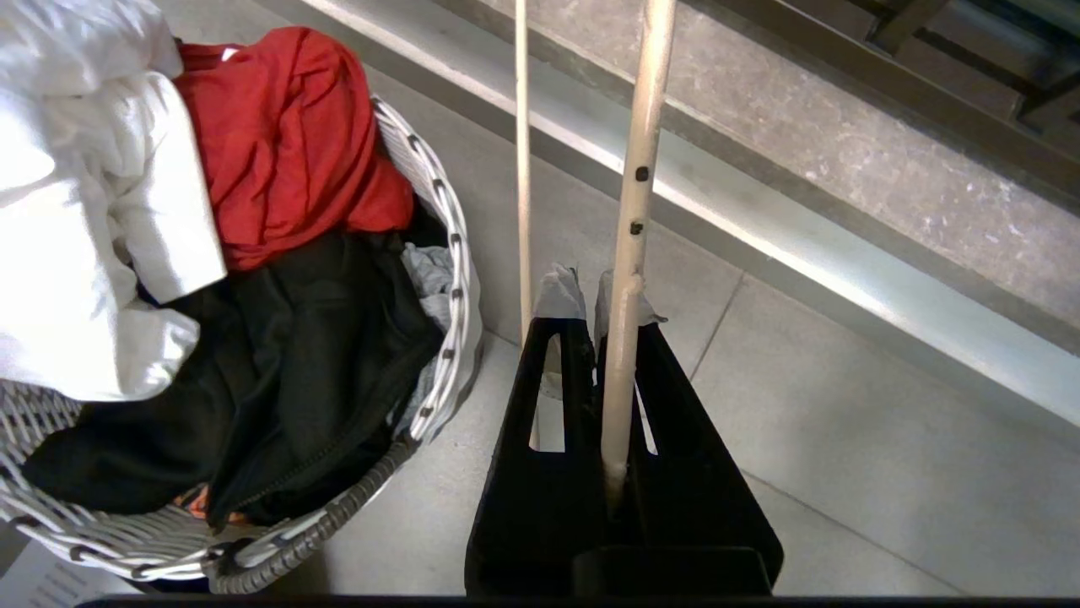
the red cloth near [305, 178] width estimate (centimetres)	11
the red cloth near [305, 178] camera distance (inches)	13
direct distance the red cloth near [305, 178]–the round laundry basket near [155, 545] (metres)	0.25
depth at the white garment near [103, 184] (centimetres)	29
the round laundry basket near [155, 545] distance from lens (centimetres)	34
